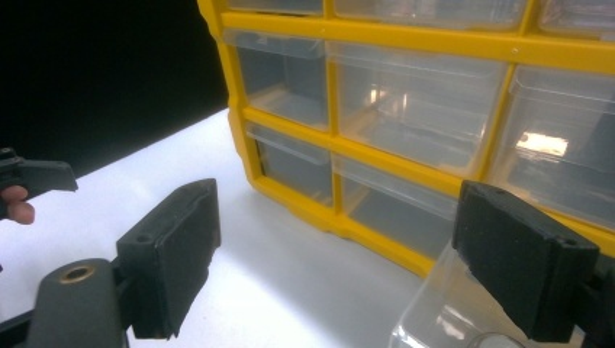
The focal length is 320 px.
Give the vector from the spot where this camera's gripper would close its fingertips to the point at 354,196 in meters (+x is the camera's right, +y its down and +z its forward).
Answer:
(0.038, 0.016, 0.197)

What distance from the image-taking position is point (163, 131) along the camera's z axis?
56.3 cm

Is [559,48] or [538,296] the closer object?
[538,296]

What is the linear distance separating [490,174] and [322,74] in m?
0.144

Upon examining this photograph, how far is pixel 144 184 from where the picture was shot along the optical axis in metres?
0.448

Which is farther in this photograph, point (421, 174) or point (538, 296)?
point (421, 174)

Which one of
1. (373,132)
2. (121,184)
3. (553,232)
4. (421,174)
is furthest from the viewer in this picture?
(121,184)

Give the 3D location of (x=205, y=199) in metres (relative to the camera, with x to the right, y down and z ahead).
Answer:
(-0.027, 0.007, 0.085)

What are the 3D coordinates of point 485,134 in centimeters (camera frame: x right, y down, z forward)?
(11.0, -2.4, 19.3)

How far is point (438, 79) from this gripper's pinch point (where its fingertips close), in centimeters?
12.3

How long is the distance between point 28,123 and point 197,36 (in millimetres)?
283

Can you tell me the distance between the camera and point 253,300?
0.291 metres

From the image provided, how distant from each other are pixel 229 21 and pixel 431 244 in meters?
0.267

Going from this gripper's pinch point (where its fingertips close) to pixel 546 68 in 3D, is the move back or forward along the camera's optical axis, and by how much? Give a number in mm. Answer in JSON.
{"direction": "forward", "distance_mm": 39}

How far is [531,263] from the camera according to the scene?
0.070 meters

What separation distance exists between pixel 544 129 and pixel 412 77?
0.267 feet

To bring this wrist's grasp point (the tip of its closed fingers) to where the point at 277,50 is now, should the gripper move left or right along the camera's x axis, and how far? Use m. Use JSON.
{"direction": "left", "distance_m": 0.032}

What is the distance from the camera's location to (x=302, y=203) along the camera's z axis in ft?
1.161

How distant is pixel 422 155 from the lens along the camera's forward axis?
0.232m

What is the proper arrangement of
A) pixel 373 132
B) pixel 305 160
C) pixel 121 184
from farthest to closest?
pixel 121 184, pixel 305 160, pixel 373 132

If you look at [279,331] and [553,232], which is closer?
[553,232]

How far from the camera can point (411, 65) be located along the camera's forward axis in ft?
0.633

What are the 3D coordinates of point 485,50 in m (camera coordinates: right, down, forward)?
(0.094, -0.065, 0.165)

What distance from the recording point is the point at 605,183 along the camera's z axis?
163mm

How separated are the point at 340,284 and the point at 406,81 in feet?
0.623

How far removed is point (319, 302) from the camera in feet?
0.932

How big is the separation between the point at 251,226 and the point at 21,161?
0.705 feet
